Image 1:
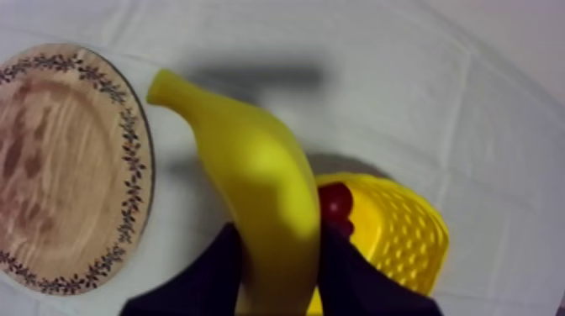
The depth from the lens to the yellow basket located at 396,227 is 36.1 centimetres.
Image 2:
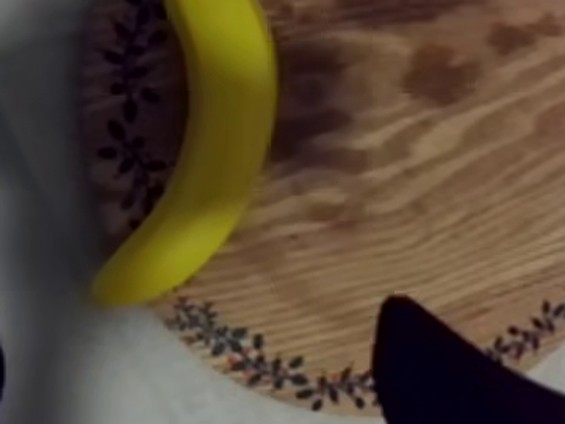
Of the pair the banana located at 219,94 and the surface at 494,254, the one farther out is the surface at 494,254.
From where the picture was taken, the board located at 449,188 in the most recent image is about 27.6 centimetres away.
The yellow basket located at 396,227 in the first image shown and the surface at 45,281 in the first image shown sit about 43.7 centimetres from each other.
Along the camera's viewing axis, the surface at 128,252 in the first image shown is 31.5 centimetres out.
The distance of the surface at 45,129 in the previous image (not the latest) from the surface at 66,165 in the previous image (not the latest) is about 5.4 centimetres.
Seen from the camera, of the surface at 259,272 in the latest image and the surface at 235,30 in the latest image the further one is the surface at 259,272 in the latest image.
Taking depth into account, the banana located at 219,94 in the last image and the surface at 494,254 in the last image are 16.6 centimetres apart.
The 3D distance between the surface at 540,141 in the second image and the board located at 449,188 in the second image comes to 5.5 centimetres.
